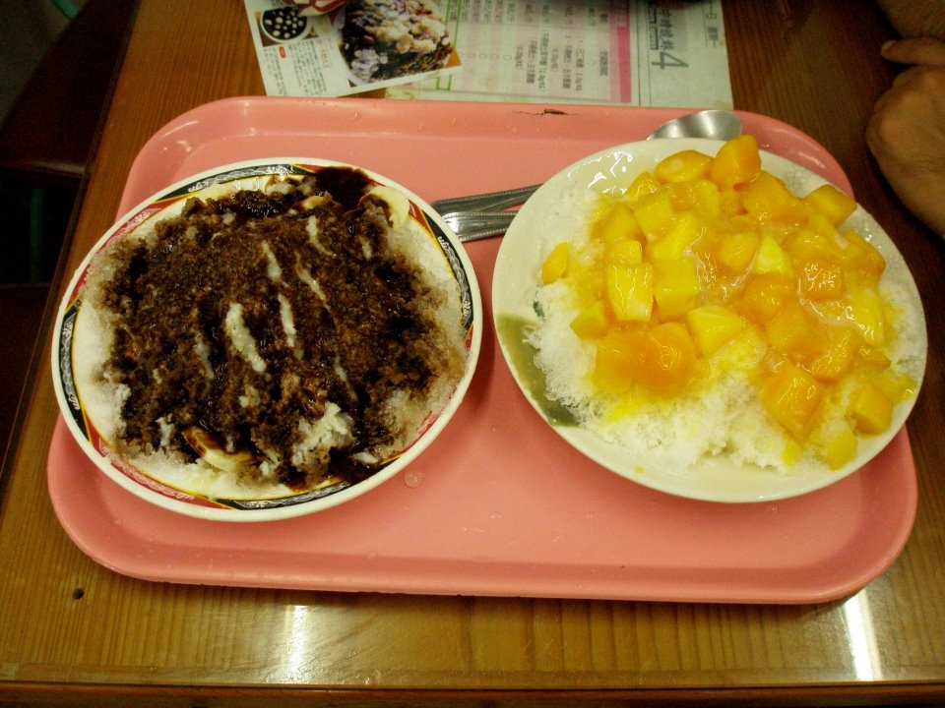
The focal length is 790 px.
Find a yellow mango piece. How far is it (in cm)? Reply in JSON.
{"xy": [792, 398], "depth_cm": 35.0}
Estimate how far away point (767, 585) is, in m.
0.364
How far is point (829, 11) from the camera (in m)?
0.584
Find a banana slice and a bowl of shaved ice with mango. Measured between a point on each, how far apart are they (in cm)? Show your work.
Banana slice: pixel (218, 451), depth ≈ 35.3 cm
Bowl of shaved ice with mango: pixel (709, 321), depth ≈ 36.2 cm
Offset across the image ≈ 23.1 cm
Depth offset = 36.2 - 35.3 = 0.9 cm
Total distance = √(offset across the image² + depth offset²) = √(23.1² + 0.9²) = 23.1 cm
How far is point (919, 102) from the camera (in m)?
0.507
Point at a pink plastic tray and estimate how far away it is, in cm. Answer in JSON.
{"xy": [491, 441], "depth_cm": 40.1}
